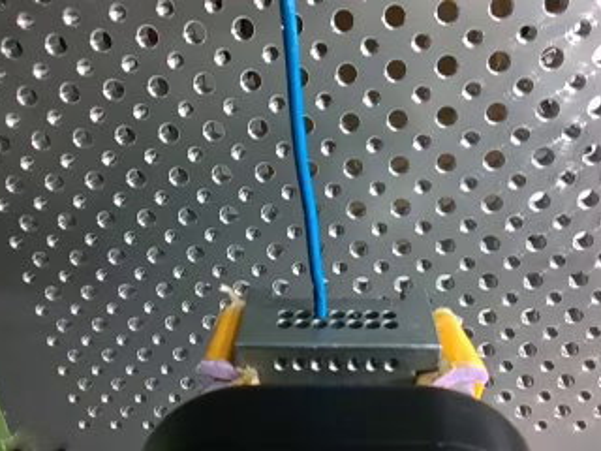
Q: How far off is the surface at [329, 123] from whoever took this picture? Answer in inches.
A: It's roughly 9.6 inches from the lens.
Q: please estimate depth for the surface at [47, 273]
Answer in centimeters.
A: It's about 29.6 centimeters away.
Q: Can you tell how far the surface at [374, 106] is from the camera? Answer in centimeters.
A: 23.7 centimeters or so.
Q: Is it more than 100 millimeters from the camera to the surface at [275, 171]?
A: yes
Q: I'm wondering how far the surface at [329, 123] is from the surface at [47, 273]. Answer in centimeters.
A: I'd say 16.6 centimeters.
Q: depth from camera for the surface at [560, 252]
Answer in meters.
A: That's 0.253 meters.
